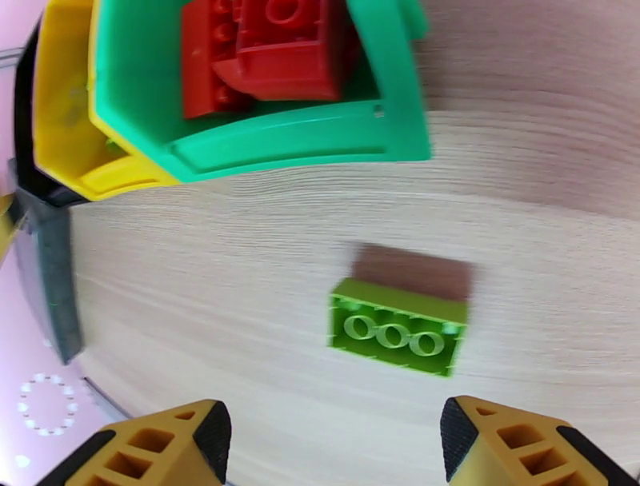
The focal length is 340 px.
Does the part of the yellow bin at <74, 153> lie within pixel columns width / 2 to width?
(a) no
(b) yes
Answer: a
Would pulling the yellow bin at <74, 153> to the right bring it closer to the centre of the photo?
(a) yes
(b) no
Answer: a
